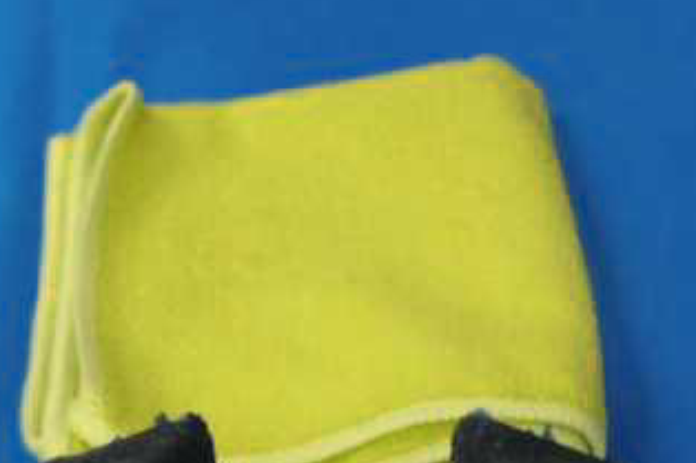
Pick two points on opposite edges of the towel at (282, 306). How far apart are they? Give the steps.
Real size: about 15.0 cm
Opposite edges: (34, 323), (591, 285)
Size in pixels = sqrt((591 - 34)^2 + (323 - 285)^2) = 558 px
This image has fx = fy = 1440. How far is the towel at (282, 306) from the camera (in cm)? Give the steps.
Depth = focal length * real size / size in pixels = 1440 * 15.0 / 558 = 38.7 cm
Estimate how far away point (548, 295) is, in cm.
37.3
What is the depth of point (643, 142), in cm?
43.0
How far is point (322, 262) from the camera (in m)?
0.39
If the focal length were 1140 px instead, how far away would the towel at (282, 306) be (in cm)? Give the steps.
Depth = focal length * real size / size in pixels = 1140 * 15.0 / 558 = 30.6 cm
